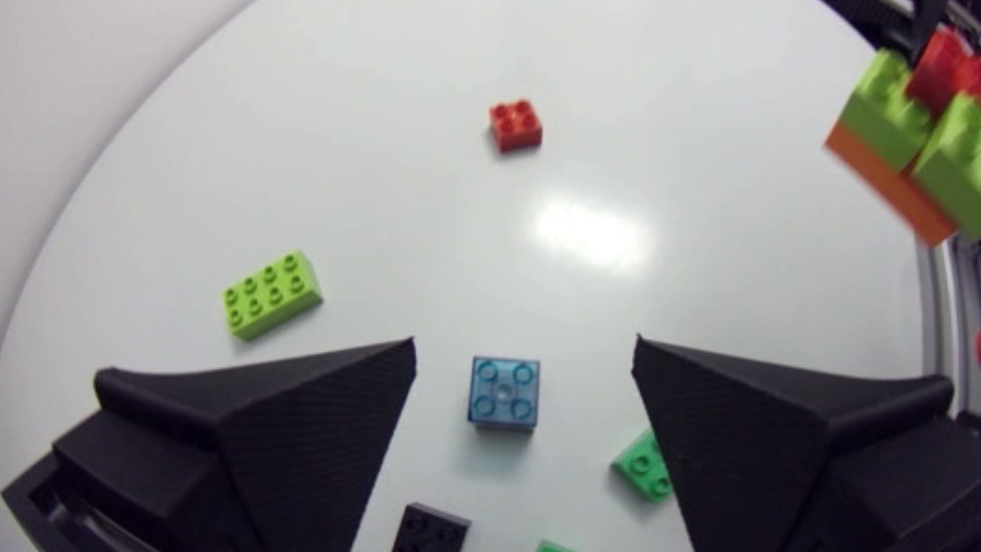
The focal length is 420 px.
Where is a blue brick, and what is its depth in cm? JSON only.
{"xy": [506, 394], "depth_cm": 18.1}
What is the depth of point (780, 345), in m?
0.227
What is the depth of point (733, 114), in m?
0.334
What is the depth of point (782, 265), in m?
0.257
